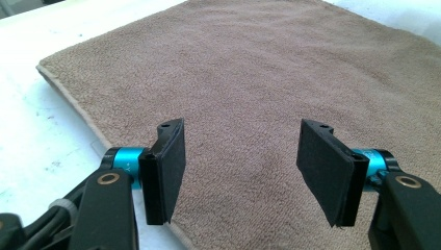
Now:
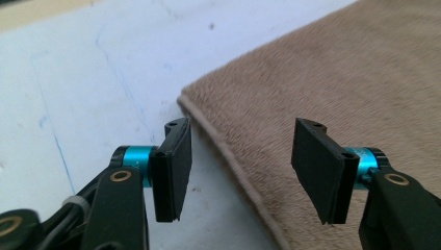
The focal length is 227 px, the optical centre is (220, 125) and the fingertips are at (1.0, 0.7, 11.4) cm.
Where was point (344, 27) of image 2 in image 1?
[158, 20]
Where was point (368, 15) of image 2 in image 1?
[177, 12]
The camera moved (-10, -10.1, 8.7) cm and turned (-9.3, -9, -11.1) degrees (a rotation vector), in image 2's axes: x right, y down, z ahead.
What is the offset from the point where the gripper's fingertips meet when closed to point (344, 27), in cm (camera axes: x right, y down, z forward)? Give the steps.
In image 1: (158, 20)
Lens distortion: small
Corrected for the turn = (158, 20) rotated by (9.3, 9, 11.1) degrees = (217, -33)
Parallax in x = 217 - 344 = -127 px
Pixels from centre = 217 - 220 = -3 px
Depth = (focal length × move right - pixels from centre × move ahead) / parallax = (227 × (-10) - (-3) × 8.7) / (-127) = (-2270 - (-26.1)) / (-127) = -2243.9 / (-127) = 17.7 cm
Right of the camera = (x - centre x) × depth / focal length = (344 - 220) × 17.7 / 227 = 9.7 cm
Down from the camera = (y - centre y) × depth / focal length = (27 - 125) × 17.7 / 227 = -7.6 cm
From the fingertips = (right, down, depth) - fingertips = (9.7, -7.6, 17.7) - (1.0, 0.7, 11.4) = (8.7, -8.3, 6.3) cm
Between the fingers? no
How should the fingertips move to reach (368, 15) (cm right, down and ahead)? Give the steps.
In image 1: (177, 12)
Lens distortion: small
Corrected for the turn = (177, 12) rotated by (9.3, 9, 11.1) degrees = (239, -40)
Parallax in x = 239 - 368 = -129 px
Pixels from centre = 239 - 220 = 19 px
Depth = (focal length × move right - pixels from centre × move ahead) / parallax = (227 × (-10) - 19 × 8.7) / (-129) = (-2270 - 165.3) / (-129) = -2435.3 / (-129) = 18.9 cm
Right of the camera ≈ 12.5 cm
Down from the camera ≈ -9.3 cm
From the fingertips = (right, down, depth) - fingertips = (12.5, -9.3, 18.9) - (1.0, 0.7, 11.4) = (11.5, -10.0, 7.5) cm
Between the fingers? no
